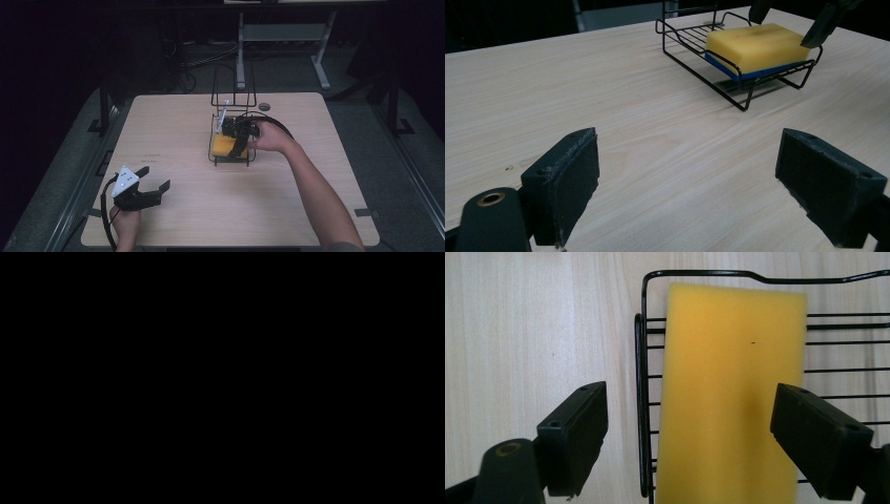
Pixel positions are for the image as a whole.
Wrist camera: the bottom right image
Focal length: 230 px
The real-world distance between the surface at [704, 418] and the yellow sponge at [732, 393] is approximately 19 millimeters.
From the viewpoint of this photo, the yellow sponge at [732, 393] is 116 millimeters away.
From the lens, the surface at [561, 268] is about 175 millimeters away.
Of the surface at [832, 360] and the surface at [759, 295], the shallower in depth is the surface at [759, 295].
